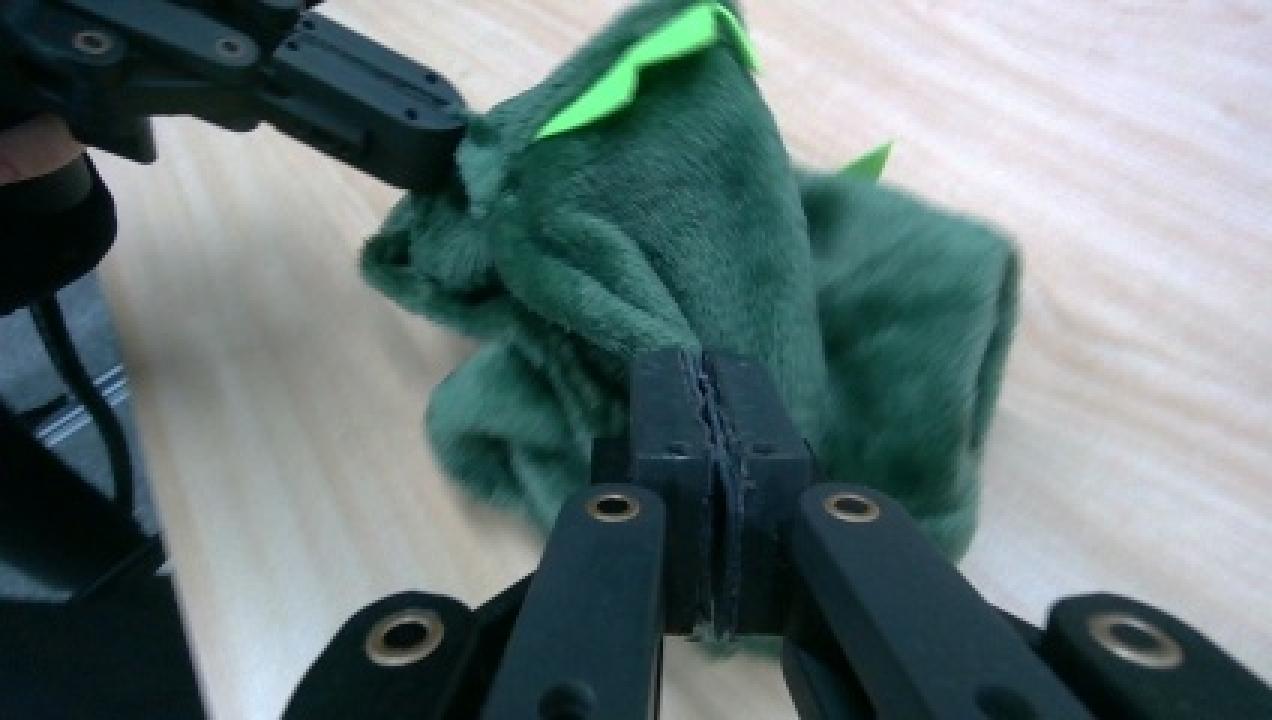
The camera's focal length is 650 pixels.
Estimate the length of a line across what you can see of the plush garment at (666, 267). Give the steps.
Actual size ≈ 15.8 cm
Opposite edges: (368, 245), (1017, 293)
Size in pixels = √((1017 - 368)² + (293 - 245)²) = 651 px
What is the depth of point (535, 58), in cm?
32.7
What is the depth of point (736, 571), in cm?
7.7
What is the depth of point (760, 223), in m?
0.14
